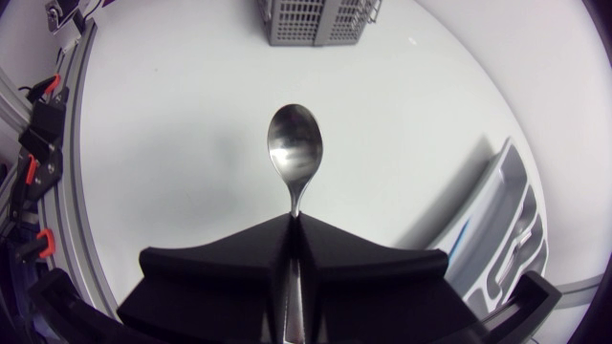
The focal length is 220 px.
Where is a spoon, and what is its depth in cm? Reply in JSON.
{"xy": [294, 134], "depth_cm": 10.4}
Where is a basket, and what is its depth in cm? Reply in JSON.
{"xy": [304, 22], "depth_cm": 24.5}
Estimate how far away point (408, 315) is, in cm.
3.0
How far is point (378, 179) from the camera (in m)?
0.230
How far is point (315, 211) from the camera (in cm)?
20.8
